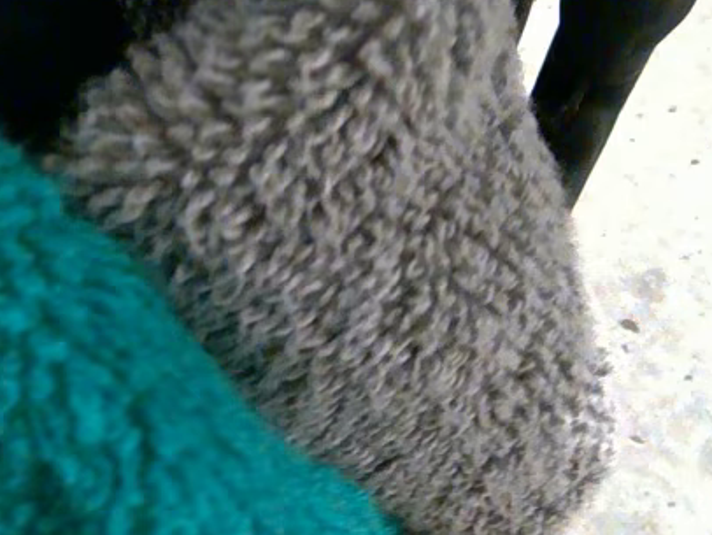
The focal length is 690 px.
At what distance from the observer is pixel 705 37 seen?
53.6 cm

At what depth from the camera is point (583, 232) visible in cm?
52.1

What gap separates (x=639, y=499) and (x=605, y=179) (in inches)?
8.96

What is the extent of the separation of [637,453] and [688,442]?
3.5cm

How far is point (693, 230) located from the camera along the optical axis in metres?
0.519

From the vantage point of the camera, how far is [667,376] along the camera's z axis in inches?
19.94

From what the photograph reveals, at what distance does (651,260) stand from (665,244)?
0.049 feet

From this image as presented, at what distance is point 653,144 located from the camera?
527 millimetres

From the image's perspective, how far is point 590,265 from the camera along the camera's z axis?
0.517 metres

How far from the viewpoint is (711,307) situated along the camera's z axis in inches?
20.15

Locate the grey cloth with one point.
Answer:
[390,244]

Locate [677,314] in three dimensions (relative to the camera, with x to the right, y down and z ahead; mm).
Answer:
(225, 34, 512)

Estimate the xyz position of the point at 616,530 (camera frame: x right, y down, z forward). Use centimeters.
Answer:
(18.1, 18.5, 49.4)

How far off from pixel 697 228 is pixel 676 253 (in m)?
0.023

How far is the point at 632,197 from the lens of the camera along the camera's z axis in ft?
1.716
